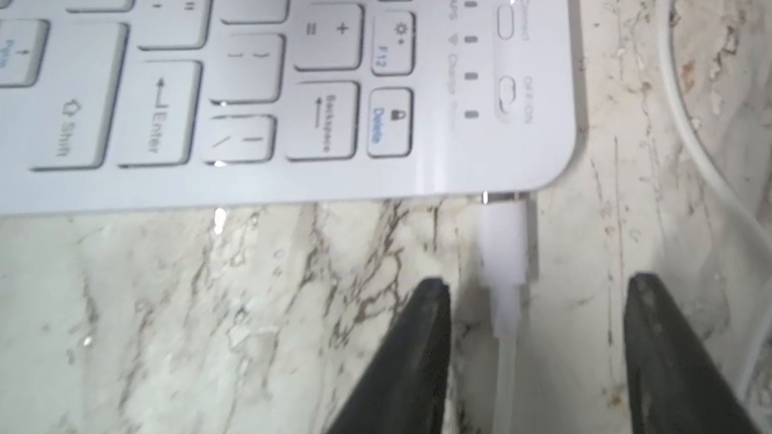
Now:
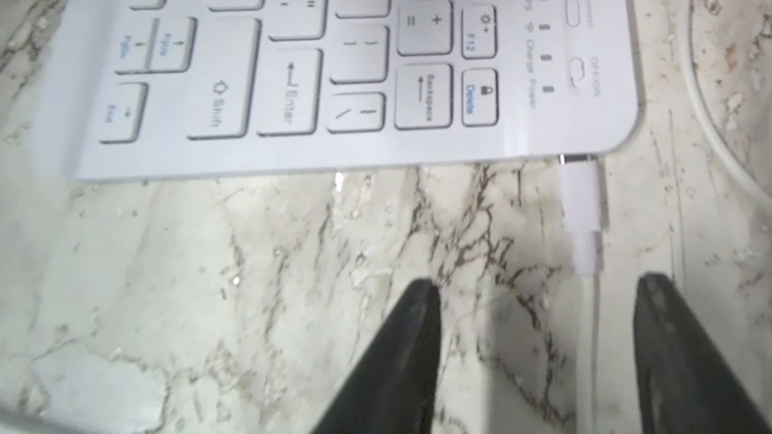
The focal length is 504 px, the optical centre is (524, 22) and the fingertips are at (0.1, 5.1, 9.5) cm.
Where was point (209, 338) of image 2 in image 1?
[50, 412]
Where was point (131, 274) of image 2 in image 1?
out of view
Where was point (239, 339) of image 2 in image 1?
[87, 413]
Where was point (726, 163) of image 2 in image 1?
[677, 200]
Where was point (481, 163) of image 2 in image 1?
[391, 200]
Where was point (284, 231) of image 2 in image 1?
[150, 281]
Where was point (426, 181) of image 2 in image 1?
[324, 221]
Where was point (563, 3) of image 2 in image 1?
[494, 11]
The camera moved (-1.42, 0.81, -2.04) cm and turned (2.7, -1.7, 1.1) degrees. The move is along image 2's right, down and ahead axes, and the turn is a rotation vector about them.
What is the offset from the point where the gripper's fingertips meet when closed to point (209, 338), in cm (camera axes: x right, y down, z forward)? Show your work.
Match in image 1: (50, 412)
Lens distortion: small
Without the rotation = (50, 412) rotated by (-2.7, 1.7, -1.1) degrees = (68, 449)
Parallax in x = 68 − 209 = -141 px
Pixels from centre = 68 − 524 = -456 px
Depth = (focal length × move right − pixels from centre × move ahead) / parallax = (504 × (-1.42) − (-456) × (-2.04)) / (-141) = (-715.68 − 930.24) / (-141) = -1645.92 / (-141) = 11.7 cm
Right of the camera ≈ -7.4 cm
Down from the camera ≈ 6.9 cm
From the fingertips = (right, down, depth) − fingertips = (-7.4, 6.9, 11.7) − (0.1, 5.1, 9.5) = (-7.5, 1.8, 2.2) cm
Is that point where the fingertips would close? no
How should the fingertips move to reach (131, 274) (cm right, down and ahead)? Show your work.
Match in image 1: out of view, so can't triangulate
Depth ≈ 12.0 cm
Right of the camera ≈ -9.4 cm
Down from the camera ≈ 5.6 cm
From the fingertips = (right, down, depth) − fingertips = (-9.4, 5.6, 12.0) − (0.1, 5.1, 9.5) = (-9.5, 0.5, 2.5) cm
Is that point where the fingertips would close? no
